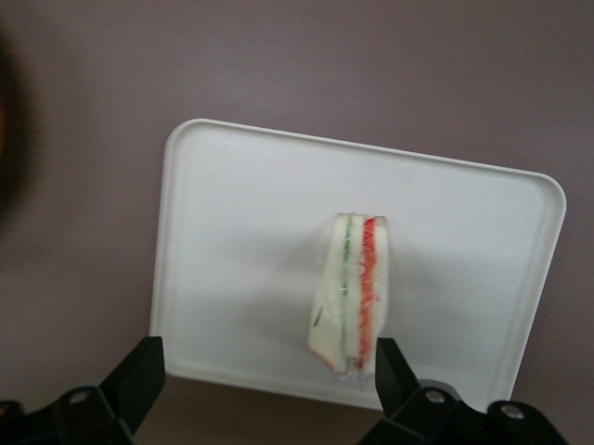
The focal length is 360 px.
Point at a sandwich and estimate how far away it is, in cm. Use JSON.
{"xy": [352, 292], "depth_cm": 29.6}
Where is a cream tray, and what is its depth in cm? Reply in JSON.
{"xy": [242, 233], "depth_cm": 36.1}
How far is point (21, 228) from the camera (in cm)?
37.1
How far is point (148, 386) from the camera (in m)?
0.134
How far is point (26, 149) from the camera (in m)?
0.355
